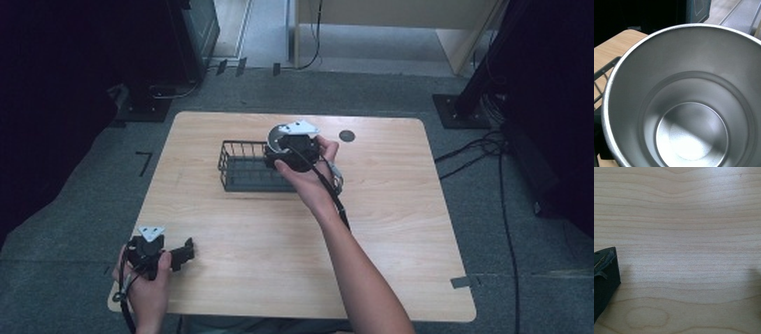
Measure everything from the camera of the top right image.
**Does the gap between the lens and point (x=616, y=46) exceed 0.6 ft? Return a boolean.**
true

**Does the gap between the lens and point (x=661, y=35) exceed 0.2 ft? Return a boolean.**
true

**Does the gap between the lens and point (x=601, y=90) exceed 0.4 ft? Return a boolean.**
true

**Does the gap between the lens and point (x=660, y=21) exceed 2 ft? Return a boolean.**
true

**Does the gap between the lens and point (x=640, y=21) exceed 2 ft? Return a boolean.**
true

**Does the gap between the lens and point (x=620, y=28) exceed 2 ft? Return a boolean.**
true

